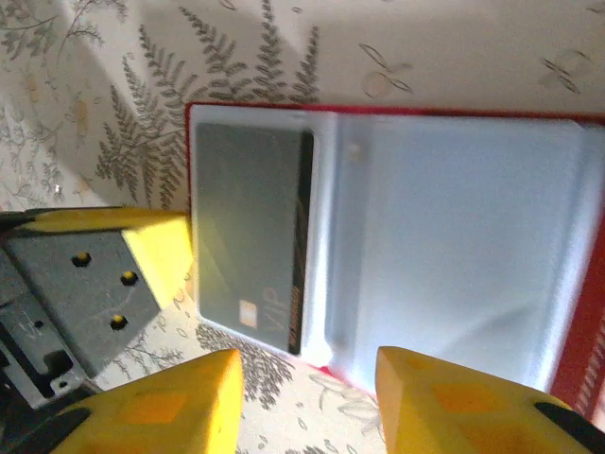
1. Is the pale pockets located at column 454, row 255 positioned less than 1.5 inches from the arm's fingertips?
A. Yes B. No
B
